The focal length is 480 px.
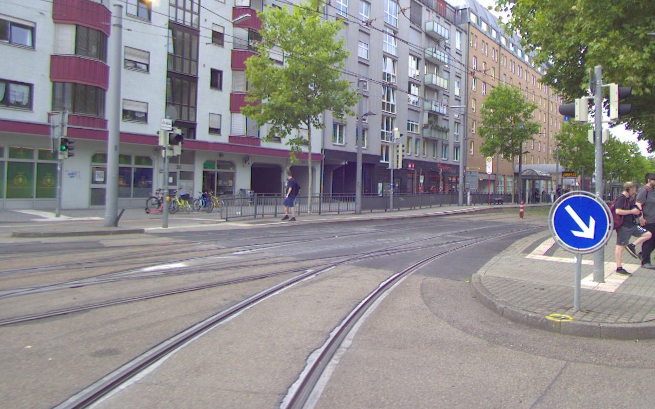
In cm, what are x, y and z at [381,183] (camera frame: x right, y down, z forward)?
(530, -198, 4631)

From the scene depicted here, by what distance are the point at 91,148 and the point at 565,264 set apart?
77.8ft

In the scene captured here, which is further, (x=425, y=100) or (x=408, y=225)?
(x=425, y=100)

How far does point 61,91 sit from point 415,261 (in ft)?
70.1

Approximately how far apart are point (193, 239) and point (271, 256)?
343 cm

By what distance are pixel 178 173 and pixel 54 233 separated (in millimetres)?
16898

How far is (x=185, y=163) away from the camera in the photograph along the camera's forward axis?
97.1ft

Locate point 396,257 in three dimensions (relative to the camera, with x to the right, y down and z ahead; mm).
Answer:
(1432, 1043, 9799)

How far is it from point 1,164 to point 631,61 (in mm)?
24861

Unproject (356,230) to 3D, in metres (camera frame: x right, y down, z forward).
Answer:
(0.98, 0.80, 15.67)

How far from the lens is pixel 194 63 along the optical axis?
3005cm

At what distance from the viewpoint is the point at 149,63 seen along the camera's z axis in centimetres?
2745

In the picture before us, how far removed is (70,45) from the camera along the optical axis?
23.7 m

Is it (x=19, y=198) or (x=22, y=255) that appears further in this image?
(x=19, y=198)

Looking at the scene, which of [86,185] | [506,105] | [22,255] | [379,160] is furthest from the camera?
[379,160]

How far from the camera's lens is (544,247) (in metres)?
11.7

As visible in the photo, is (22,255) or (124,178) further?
(124,178)

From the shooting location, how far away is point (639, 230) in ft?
27.2

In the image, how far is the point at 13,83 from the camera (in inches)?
897

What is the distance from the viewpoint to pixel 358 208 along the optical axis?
23614mm

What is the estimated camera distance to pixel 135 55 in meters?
26.9

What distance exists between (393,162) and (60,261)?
2008 cm

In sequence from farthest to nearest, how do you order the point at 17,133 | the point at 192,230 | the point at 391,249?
the point at 17,133 → the point at 192,230 → the point at 391,249
